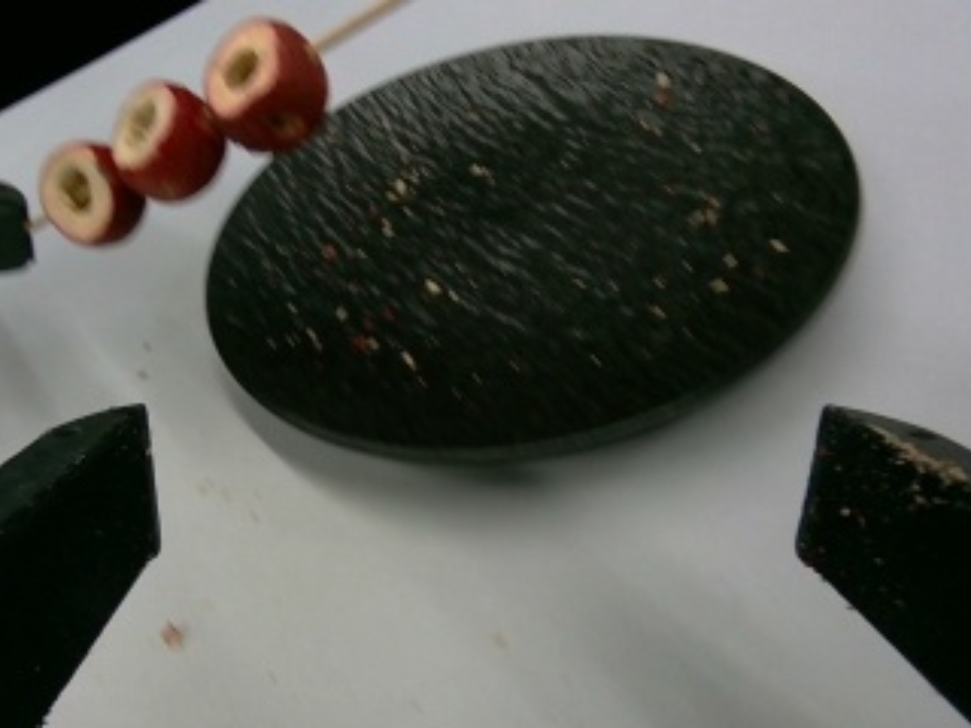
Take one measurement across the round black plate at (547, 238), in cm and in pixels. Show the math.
True size ~ 19.9 cm
Opposite edges: (209, 323), (854, 174)
Size in pixels = sqrt((854 - 209)**2 + (323 - 174)**2) = 662 px
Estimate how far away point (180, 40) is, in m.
0.451
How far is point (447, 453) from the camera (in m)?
0.162
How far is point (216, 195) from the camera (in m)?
0.314
